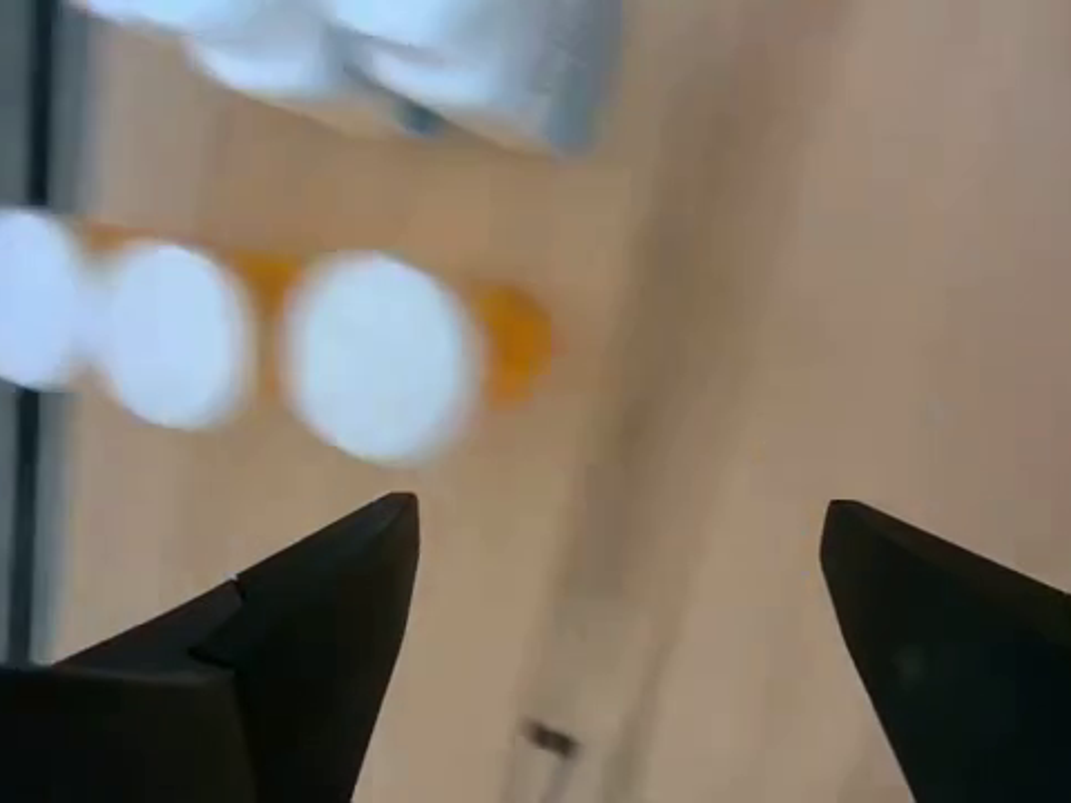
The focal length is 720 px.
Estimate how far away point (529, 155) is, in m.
0.206
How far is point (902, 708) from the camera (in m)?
0.086
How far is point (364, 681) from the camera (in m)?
0.086
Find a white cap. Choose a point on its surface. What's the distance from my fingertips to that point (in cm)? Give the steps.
Where the fingertips would meet: pixel (624, 534), depth ≈ 11.0 cm
White cap: pixel (380, 331), depth ≈ 15.4 cm
Forward = object depth - fingertip depth = 15.4 - 11.0 = 4.4 cm
Right of the fingertips ≈ -4.8 cm
Down from the fingertips ≈ -3.6 cm
Straight-line distance = √(forward² + right² + down²) = √(4.4² + (-4.8)² + (-3.6)²) = 7.4 cm
